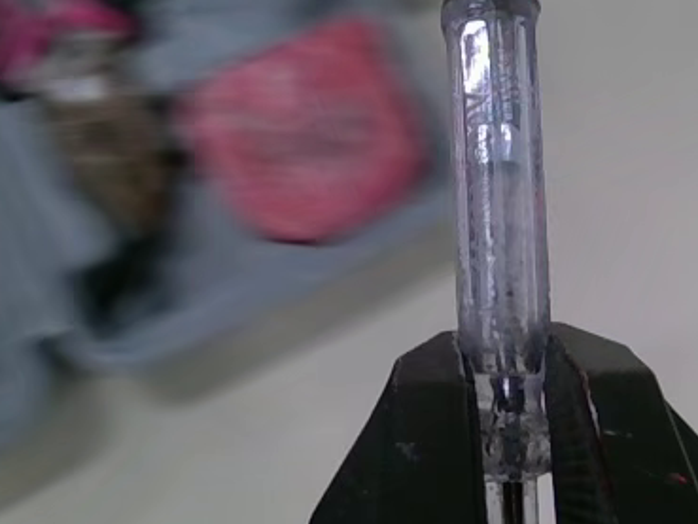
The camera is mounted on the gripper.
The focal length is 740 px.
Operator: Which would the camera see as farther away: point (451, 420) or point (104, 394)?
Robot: point (104, 394)
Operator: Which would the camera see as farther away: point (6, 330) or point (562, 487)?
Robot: point (6, 330)
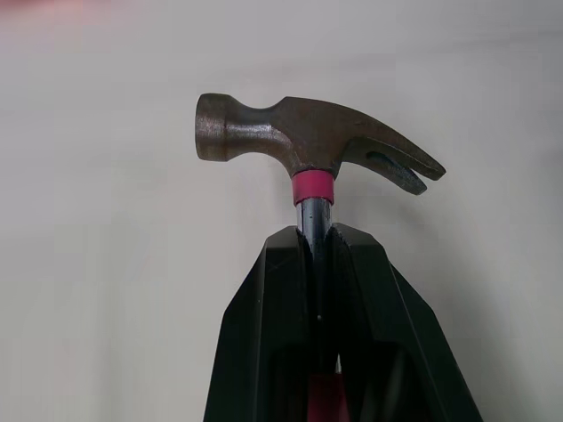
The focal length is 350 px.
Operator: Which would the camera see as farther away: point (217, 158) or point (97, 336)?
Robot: point (97, 336)
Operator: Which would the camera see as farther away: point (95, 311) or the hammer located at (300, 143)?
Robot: point (95, 311)
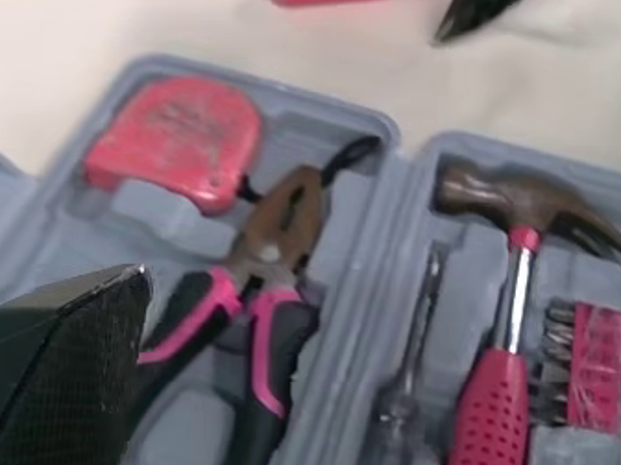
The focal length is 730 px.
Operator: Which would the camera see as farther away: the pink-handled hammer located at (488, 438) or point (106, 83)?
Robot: point (106, 83)
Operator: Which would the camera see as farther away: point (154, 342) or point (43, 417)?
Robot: point (154, 342)
